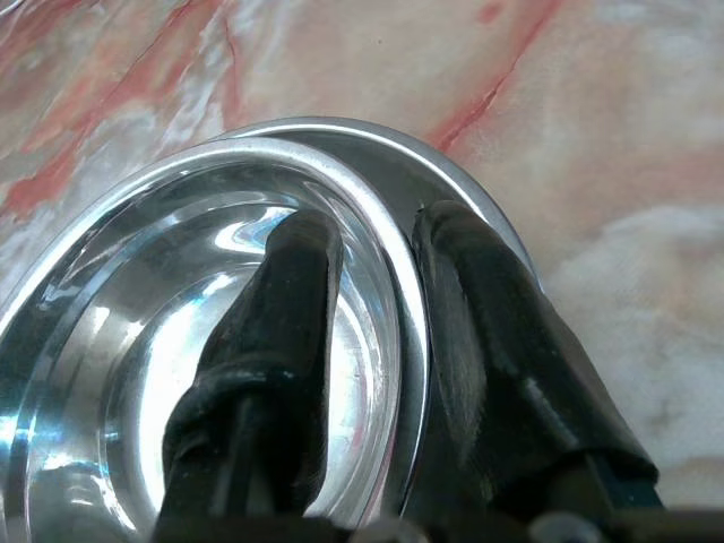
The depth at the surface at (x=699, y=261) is 12 cm.
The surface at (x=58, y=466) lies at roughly 14 cm from the camera.
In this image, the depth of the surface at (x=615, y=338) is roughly 12 cm.
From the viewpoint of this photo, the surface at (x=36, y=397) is 15 cm away.
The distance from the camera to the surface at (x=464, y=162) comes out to 17 cm.
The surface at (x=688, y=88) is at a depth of 15 cm.
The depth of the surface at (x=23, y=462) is 14 cm.
